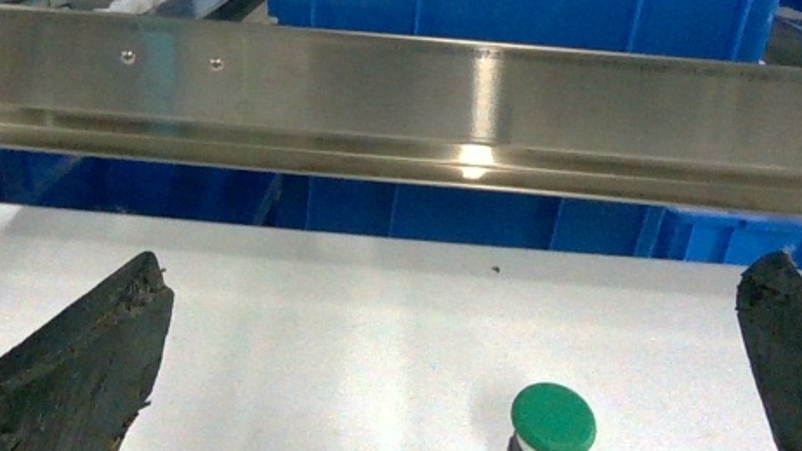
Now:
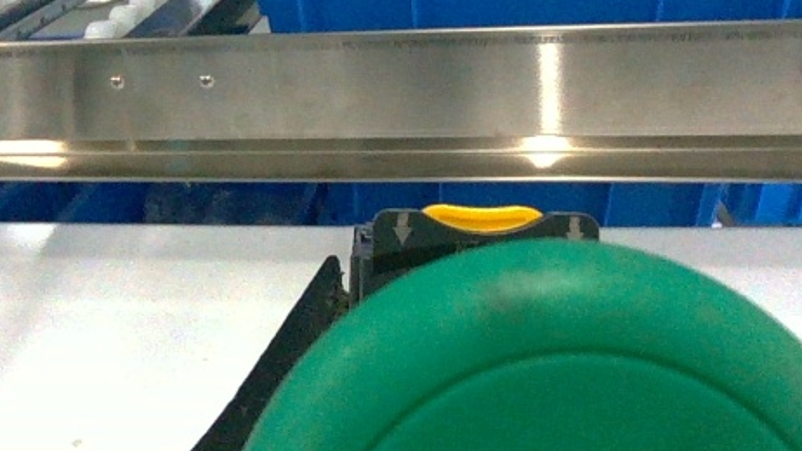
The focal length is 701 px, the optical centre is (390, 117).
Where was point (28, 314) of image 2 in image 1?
out of view
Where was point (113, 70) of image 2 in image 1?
[126, 44]
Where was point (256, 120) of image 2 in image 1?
[255, 108]
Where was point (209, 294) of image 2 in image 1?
[179, 280]
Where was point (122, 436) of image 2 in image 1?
hidden
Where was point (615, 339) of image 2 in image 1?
on the gripper
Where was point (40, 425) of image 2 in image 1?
hidden
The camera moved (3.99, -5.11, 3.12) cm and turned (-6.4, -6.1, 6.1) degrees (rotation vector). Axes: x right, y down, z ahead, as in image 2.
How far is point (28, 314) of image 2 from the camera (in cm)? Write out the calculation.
In image 1: out of view, so can't triangulate
Depth by eye ≈ 47.7 cm
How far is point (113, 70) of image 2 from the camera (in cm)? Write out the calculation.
In image 1: (126, 44)
Lens distortion: small
With the camera's turn undone = (126, 44) rotated by (6.4, 6.1, -6.1) degrees = (195, -8)
Shift in x = 195 - 113 = 82 px
Pixels from centre = 195 - 390 = -195 px
Depth = (focal length * move right - pixels from centre * move ahead) / shift = (701 * 3.99 - (-195) * 3.12) / 82 = (2796.99 - (-608.4)) / 82 = 3405.39 / 82 = 41.5 cm
